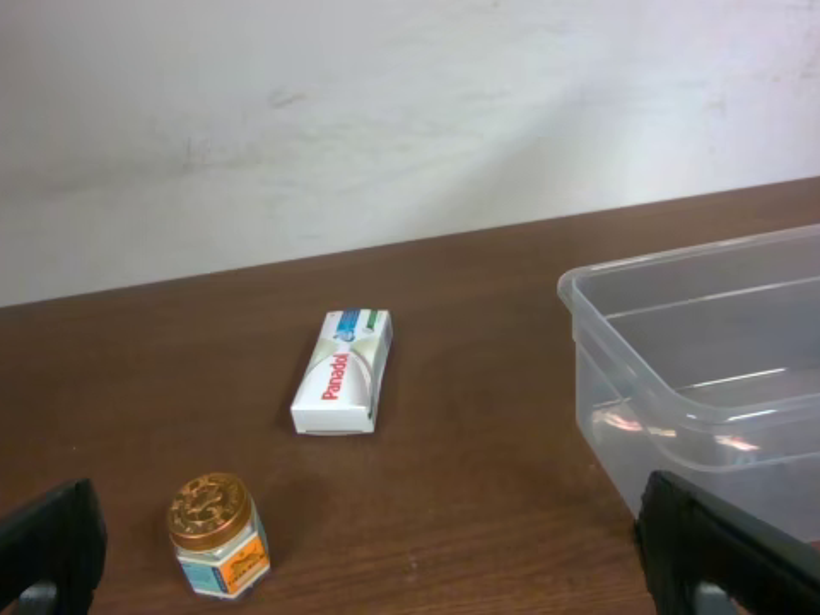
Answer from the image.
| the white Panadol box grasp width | 5.0 cm |
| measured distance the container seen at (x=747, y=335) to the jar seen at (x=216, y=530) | 32.5 cm |
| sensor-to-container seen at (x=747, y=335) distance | 33.9 cm |
